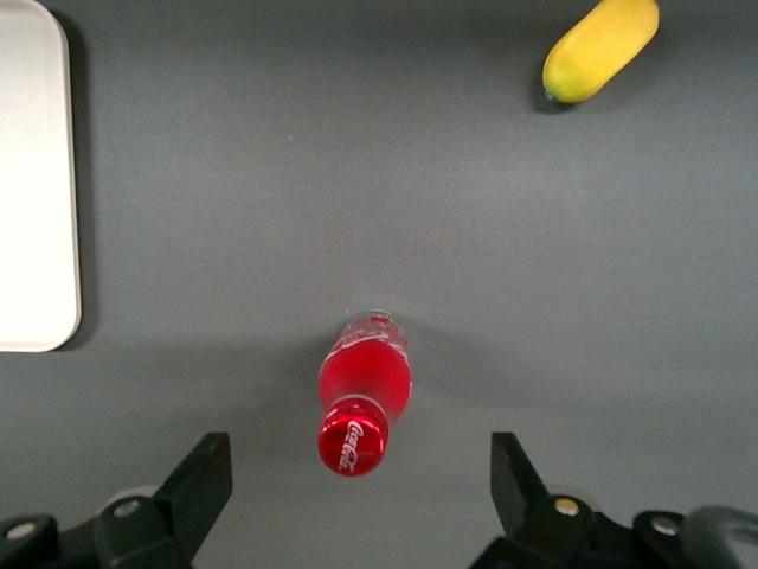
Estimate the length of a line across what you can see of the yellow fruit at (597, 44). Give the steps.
Real size ≈ 4.3 cm
Edges: (577, 22), (621, 70)
Size in the image = √((621 − 577)² + (70 − 22)²) = 65 px
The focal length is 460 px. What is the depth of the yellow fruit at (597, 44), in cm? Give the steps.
Depth = focal length × real size ÷ size in the image = 460 × 4.3 ÷ 65 = 30.4 cm
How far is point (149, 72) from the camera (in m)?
0.345
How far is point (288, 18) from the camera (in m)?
0.339
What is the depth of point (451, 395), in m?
0.364
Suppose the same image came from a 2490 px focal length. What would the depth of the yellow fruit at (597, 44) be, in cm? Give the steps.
Depth = focal length × real size ÷ size in the image = 2490 × 4.3 ÷ 65 = 164.7 cm
